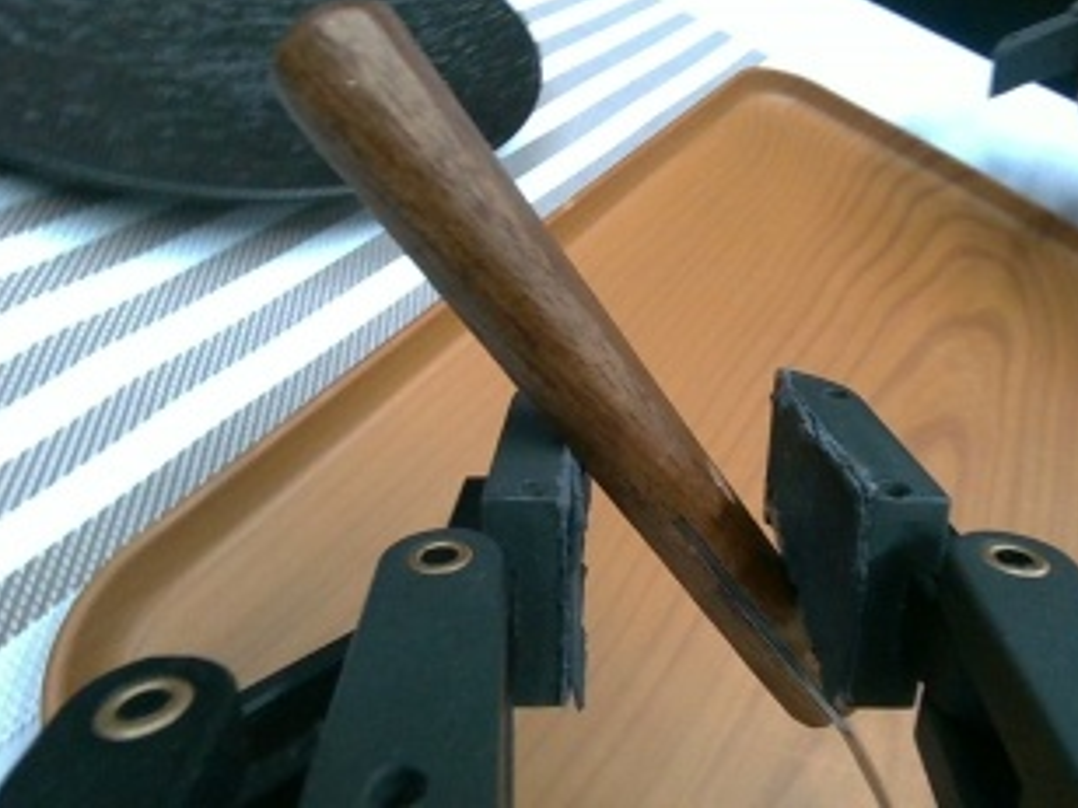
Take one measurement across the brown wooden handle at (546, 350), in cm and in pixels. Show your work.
True span ≈ 9.6 cm
Opposite edges: (309, 14), (810, 723)
Span in the image = sqrt((810 - 309)^2 + (723 - 14)^2) = 868 px
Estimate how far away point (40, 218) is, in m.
0.20
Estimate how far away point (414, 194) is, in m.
0.07
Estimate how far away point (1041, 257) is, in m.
0.34
